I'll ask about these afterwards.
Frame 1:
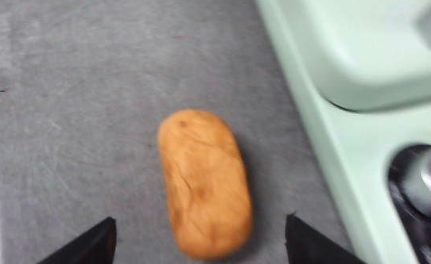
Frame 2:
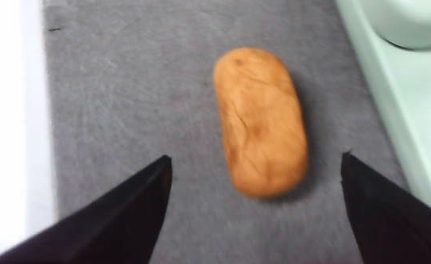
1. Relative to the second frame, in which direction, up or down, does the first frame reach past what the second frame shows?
Up.
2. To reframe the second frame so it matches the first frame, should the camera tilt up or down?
Up.
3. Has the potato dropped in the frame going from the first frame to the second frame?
No.
